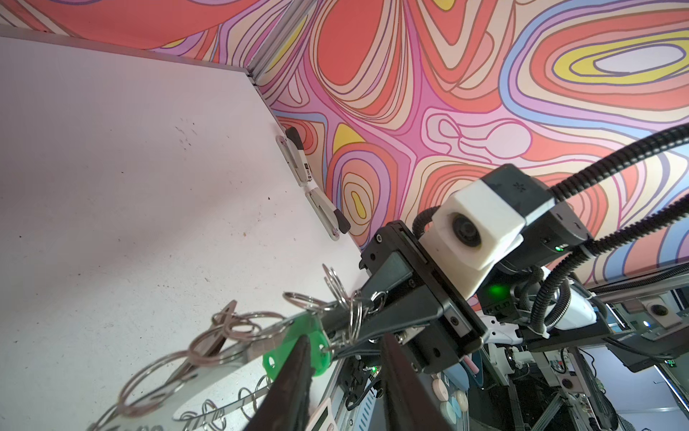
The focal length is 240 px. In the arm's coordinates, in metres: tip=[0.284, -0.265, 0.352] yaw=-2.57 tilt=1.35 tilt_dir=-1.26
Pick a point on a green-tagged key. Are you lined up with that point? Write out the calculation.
Green-tagged key: pixel (317, 336)
Spot straight below the gripper: (111, 417)
Offset right in the image ~ 0.002 m
Offset up in the image ~ 0.008 m
Image right, in the arm's axes = (cos(yaw), sin(yaw)) = (cos(-2.57), sin(-2.57)) = (-0.841, -0.541)
Image up, in the arm's axes = (-sin(yaw), cos(yaw)) = (0.541, -0.841)
Move = offset right * image right + offset up * image up = 0.002 * (-0.841, -0.541) + 0.008 * (0.541, -0.841) = (0.003, -0.008) m
Goal = tip + move = (0.284, -0.265) + (0.003, -0.008) = (0.287, -0.273) m
Length of the move = sqrt(0.003**2 + (-0.008)**2) = 0.009 m
Lined up (within 0.02 m)? 0.009 < 0.02, so yes
